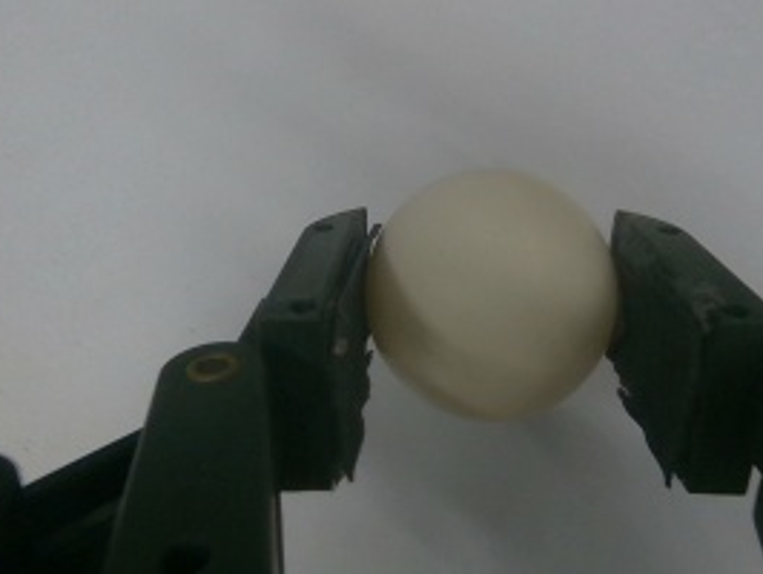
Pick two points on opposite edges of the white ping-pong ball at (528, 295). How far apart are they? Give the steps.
Actual size ≈ 3.6 cm
Endpoints: (371, 295), (615, 295)
Size in the image = 615 − 371 = 244 px
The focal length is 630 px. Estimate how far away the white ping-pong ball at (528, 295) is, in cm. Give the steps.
Distance from the camera = focal length × actual size / size in the image = 630 × 3.6 / 244 = 9.3 cm
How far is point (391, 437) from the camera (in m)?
0.147
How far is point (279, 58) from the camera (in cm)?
18.0
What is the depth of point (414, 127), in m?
0.175
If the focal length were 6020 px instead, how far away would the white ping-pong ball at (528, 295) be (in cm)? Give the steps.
Distance from the camera = focal length × actual size / size in the image = 6020 × 3.6 / 244 = 88.8 cm
